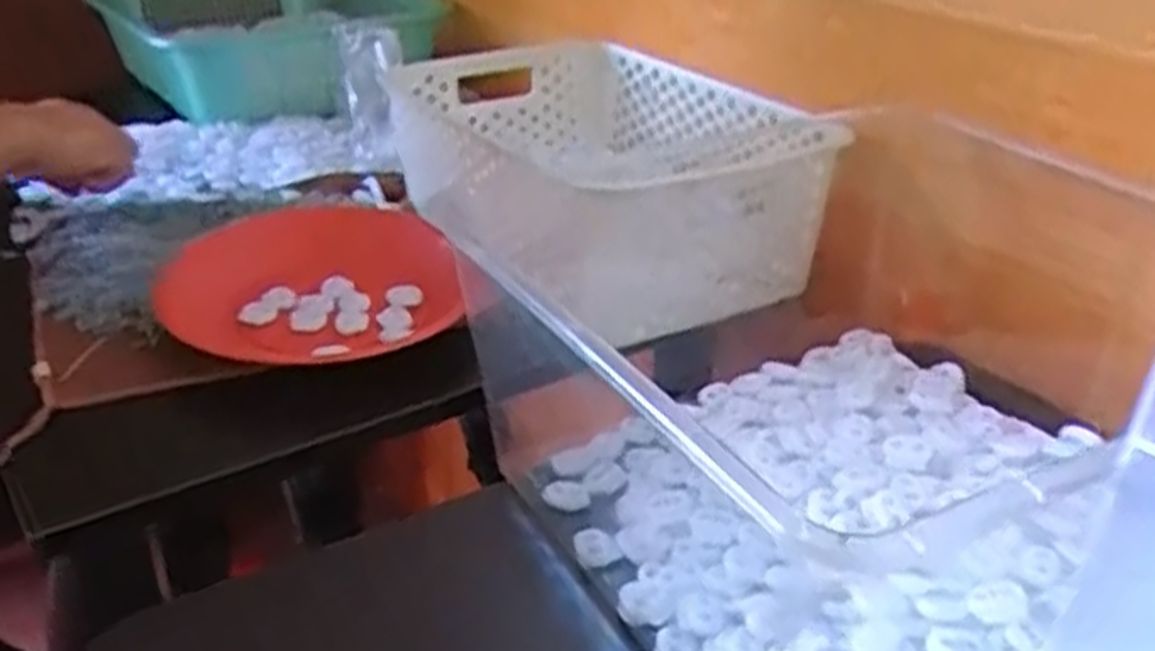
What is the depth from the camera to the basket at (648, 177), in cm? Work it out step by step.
Edges: (384, 87), (819, 238)
Actual span across the view ≈ 33.8 cm
Apparent span = √((819 - 384)² + (238 - 87)²) = 460 px
Focal length ≈ 1080 px
Depth = focal length · actual span / apparent span = 1080 · 33.8 / 460 = 79.4 cm
